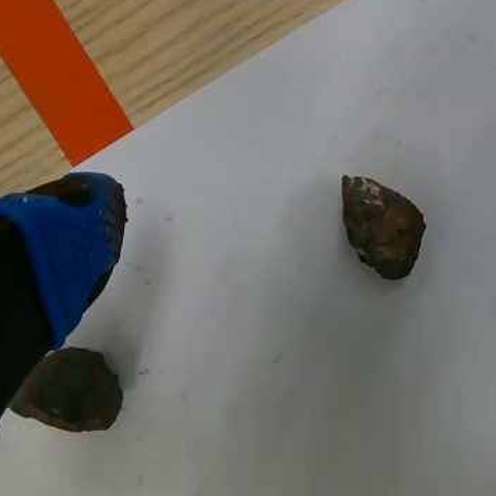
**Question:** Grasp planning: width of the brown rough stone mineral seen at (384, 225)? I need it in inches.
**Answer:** I'd say 0.7 inches.

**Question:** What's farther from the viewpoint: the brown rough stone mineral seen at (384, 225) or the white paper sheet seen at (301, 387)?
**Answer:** It would be the white paper sheet.

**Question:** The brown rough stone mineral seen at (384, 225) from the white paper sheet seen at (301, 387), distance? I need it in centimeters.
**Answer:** About 6.0 centimeters apart.

